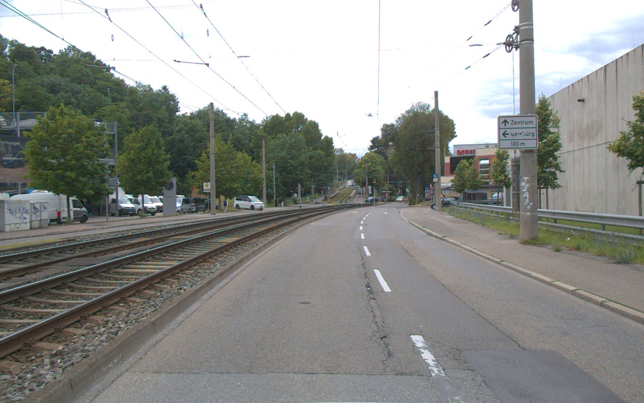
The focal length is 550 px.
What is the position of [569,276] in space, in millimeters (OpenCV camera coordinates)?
(4712, 1361, 10467)

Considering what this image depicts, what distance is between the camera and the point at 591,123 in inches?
1138

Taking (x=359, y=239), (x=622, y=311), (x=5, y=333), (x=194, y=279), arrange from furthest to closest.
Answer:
(x=359, y=239)
(x=194, y=279)
(x=622, y=311)
(x=5, y=333)

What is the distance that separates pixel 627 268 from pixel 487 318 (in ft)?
17.8

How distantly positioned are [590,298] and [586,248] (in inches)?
250

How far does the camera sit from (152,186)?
5213cm

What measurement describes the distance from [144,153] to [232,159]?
24.7m

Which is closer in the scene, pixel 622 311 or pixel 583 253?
pixel 622 311

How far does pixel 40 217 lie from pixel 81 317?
28242 millimetres

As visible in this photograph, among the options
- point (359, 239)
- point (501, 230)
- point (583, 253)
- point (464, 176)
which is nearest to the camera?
point (583, 253)

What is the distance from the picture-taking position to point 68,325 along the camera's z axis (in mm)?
6654

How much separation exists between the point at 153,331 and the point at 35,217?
2920cm

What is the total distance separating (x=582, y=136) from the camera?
30.2 metres

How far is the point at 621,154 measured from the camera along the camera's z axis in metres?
15.7

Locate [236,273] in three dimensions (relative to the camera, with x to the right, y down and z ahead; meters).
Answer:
(-1.71, 1.37, 11.08)

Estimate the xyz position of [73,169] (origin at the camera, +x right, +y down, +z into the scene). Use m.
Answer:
(-16.98, -2.05, 38.00)

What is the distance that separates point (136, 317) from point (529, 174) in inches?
877

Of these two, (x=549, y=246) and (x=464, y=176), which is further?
(x=464, y=176)

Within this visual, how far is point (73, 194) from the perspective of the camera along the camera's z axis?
38394 millimetres

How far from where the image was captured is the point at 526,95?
56.0 feet

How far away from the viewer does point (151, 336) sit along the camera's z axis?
19.0ft

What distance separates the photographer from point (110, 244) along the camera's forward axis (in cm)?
1913

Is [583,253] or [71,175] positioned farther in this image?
[71,175]
